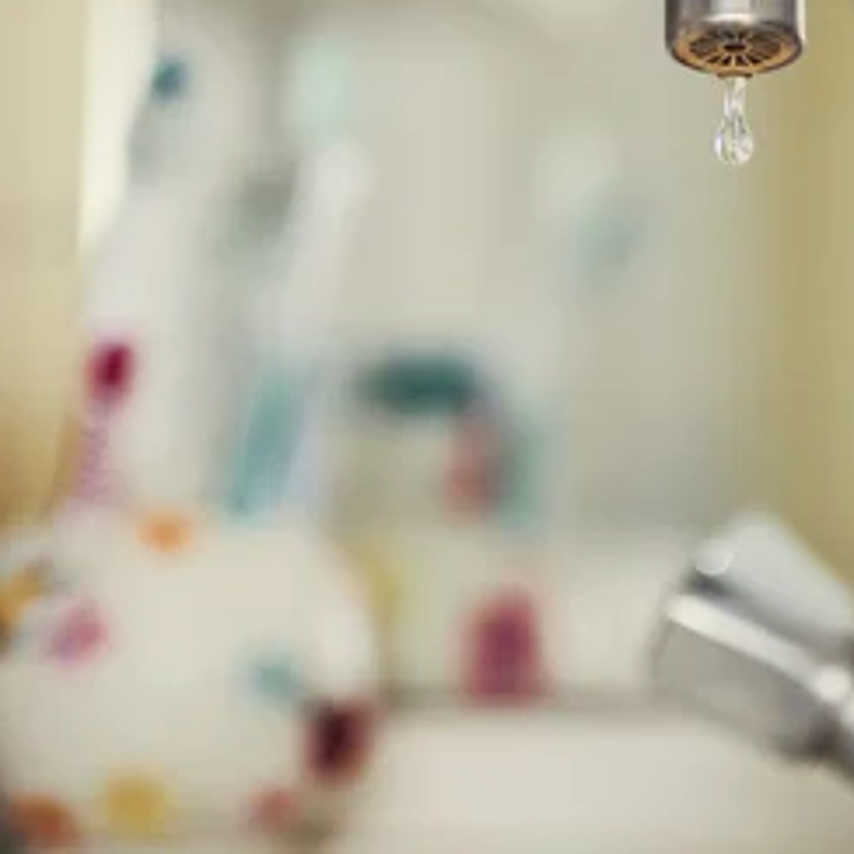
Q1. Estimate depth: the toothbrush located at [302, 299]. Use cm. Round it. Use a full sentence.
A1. The estimated depth of the toothbrush located at [302, 299] from the camera is 81 cm.

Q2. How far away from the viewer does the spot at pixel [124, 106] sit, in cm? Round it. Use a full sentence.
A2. In this image, the depth of the spot at pixel [124, 106] is roughly 80 cm.

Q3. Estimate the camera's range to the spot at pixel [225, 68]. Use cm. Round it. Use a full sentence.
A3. The depth of the spot at pixel [225, 68] is 86 cm.

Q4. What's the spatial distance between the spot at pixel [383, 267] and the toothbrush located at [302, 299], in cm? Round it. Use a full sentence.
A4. Between the spot at pixel [383, 267] and the toothbrush located at [302, 299], the distance is 10 cm.

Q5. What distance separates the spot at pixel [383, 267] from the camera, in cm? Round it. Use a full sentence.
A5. Looking through the camera, the spot at pixel [383, 267] is about 90 cm away.

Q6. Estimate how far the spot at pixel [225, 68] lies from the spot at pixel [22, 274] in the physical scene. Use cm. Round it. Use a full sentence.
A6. A string stretched from the spot at pixel [22, 274] to the spot at pixel [225, 68] would measure 9 cm.

